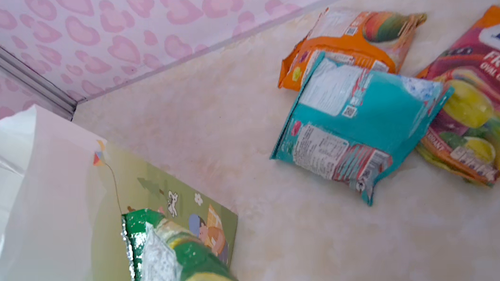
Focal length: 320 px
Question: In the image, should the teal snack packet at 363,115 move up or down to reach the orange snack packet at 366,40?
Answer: Up.

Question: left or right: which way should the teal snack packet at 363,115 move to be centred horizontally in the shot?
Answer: Left.

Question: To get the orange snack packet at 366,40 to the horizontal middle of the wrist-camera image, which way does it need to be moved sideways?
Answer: Left.

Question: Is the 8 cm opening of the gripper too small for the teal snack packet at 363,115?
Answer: Yep.

